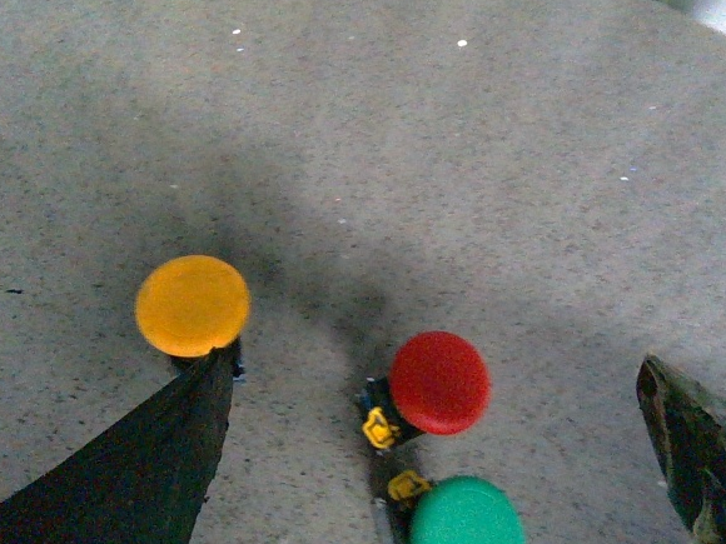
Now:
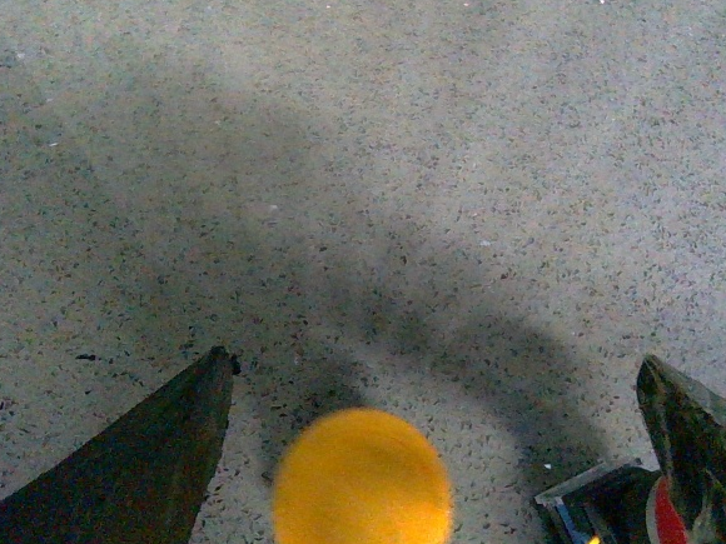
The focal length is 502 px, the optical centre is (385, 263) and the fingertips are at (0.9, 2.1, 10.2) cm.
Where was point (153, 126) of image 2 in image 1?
[80, 118]
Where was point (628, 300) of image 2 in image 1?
[448, 267]
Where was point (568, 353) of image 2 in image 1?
[397, 302]
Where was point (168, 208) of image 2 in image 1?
[89, 182]
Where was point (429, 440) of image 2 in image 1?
[282, 359]
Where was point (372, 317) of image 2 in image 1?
[248, 270]
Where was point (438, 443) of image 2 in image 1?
[289, 361]
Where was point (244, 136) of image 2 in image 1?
[157, 131]
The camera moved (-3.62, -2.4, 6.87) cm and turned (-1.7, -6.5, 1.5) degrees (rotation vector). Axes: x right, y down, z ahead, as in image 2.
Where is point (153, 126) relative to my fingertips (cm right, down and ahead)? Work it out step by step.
In image 1: (80, 118)
Lens distortion: small
Corrected for the turn = (80, 118) rotated by (1.7, 6.5, -1.5) degrees = (147, 118)
Disparity in y = 118 - 126 = -8 px, too small to triangulate
Estimated depth ≈ 23.2 cm
Right of the camera = (x - centre x) · depth / focal length = (153 - 385) · 23.2 / 502 = -10.7 cm
Down from the camera = (y - centre y) · depth / focal length = (126 - 263) · 23.2 / 502 = -6.3 cm
From the fingertips = (right, down, depth) - fingertips = (-10.7, -6.3, 23.2) - (0.9, 2.1, 10.2) = (-11.6, -8.4, 13.0) cm
Would the fingertips close on that exact spot? no
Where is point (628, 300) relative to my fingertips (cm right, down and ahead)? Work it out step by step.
In image 1: (448, 267)
Lens distortion: small
Corrected for the turn = (448, 267) rotated by (1.7, 6.5, -1.5) degrees = (507, 250)
Disparity in x = 507 - 628 = -121 px
Pixels from centre = 507 - 385 = 122 px
Depth = (focal length · move right - pixels from centre · move ahead) / disparity = (502 · (-3.62) - 122 · 6.87) / (-121) = (-1817.24 - 838.14) / (-121) = -2655.38 / (-121) = 21.9 cm
Right of the camera ≈ 10.8 cm
Down from the camera ≈ 1.6 cm
From the fingertips = (right, down, depth) - fingertips = (10.8, 1.6, 21.9) - (0.9, 2.1, 10.2) = (9.9, -0.5, 11.7) cm
Would the fingertips close on that exact spot? no
